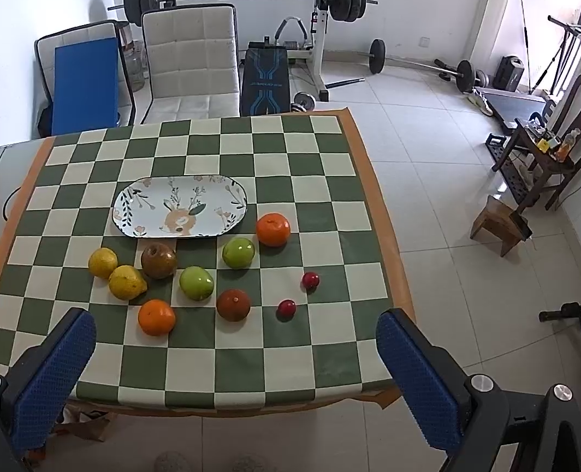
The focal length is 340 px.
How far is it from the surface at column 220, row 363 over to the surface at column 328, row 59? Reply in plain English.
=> Going straight from the surface at column 220, row 363 to the surface at column 328, row 59 covers 2.58 metres.
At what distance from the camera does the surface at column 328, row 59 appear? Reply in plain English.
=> The distance between the lens and the surface at column 328, row 59 is 2.46 metres.
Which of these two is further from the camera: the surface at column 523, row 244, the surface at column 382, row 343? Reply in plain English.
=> From the camera's viewpoint, the farther of the surface at column 523, row 244 and the surface at column 382, row 343 is the surface at column 523, row 244.
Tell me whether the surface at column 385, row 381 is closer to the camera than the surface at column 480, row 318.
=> Yes
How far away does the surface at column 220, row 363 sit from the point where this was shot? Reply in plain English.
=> The surface at column 220, row 363 appears at a camera distance of 0.50 metres.
